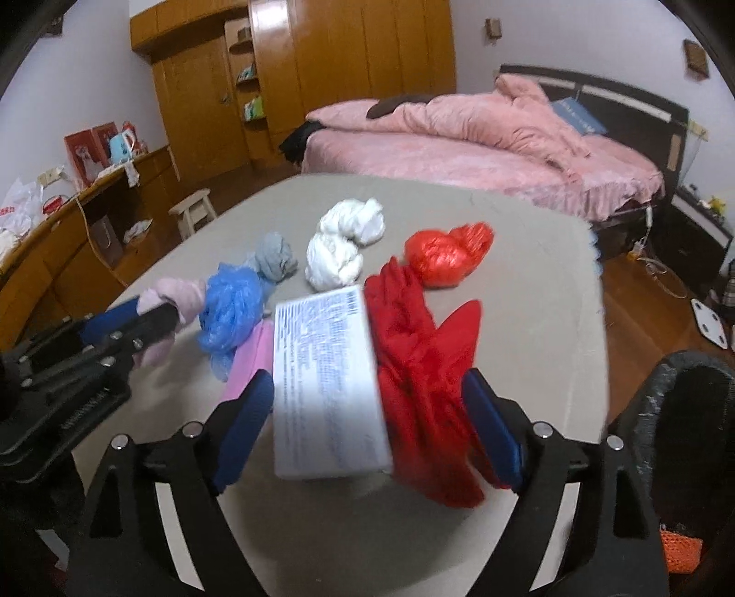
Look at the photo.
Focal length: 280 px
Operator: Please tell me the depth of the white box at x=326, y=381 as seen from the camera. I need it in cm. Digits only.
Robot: 13.3
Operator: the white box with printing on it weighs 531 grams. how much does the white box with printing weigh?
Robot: 531 grams
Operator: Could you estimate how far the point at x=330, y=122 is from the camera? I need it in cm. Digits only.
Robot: 138.2
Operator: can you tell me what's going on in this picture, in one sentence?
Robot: black gripper arms reach over a pale table holding a white box with printed text, red gloves and some crumpled bundles, with a pink-covered bed behind it.
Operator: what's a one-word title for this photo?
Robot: clutter
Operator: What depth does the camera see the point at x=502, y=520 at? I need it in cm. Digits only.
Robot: 10.4
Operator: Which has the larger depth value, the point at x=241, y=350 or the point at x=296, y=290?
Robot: point at x=296, y=290
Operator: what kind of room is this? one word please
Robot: bedroom
